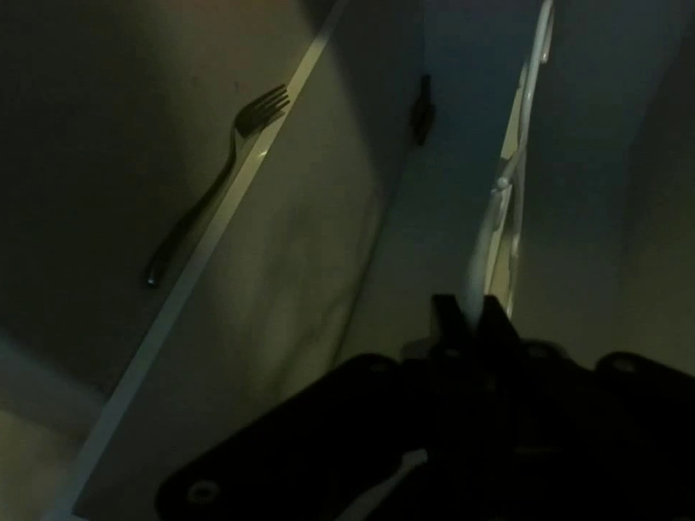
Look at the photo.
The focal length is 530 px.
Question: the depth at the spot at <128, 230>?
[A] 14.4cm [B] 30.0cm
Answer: [B] 30.0cm

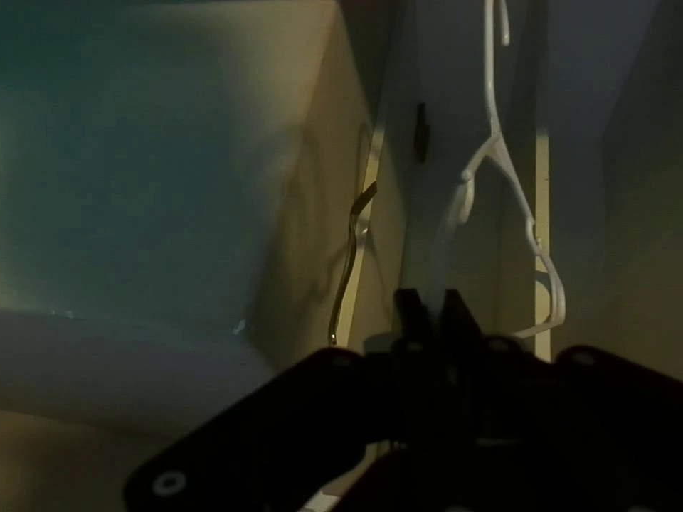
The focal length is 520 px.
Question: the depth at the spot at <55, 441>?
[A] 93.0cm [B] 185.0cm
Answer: [A] 93.0cm

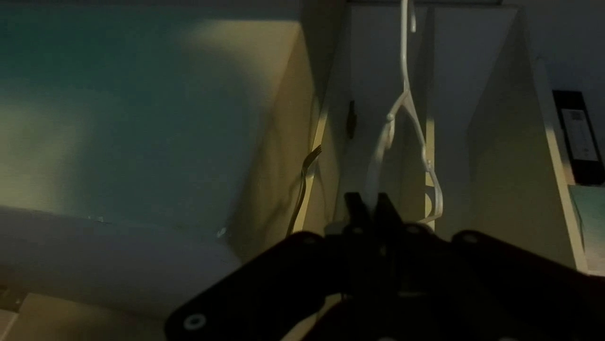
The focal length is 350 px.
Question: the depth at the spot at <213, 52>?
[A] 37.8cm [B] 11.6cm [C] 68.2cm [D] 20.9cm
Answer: [A] 37.8cm

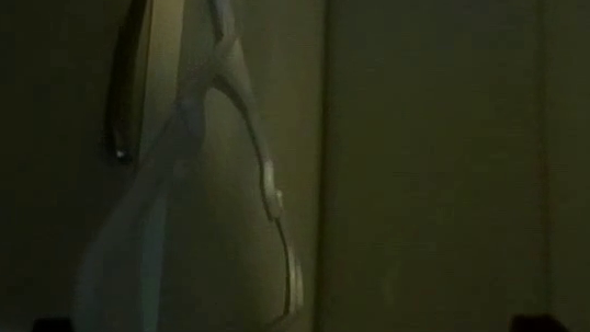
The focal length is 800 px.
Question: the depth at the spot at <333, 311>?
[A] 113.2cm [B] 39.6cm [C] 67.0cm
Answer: [C] 67.0cm

